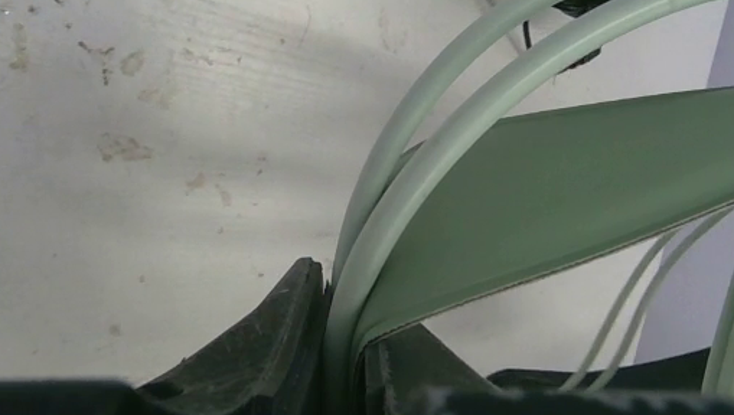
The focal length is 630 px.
Query: Order the point at (101, 255) and the point at (348, 3) by distance to the camera: which is closest?
Result: the point at (101, 255)
Query: What's the camera's distance to the point at (166, 340)?
Result: 271 millimetres
Query: Depth estimate for the point at (496, 280), please.
Result: 101 millimetres
Query: Where along the depth axis is the point at (304, 250), counting from the camera?
Result: 317 millimetres
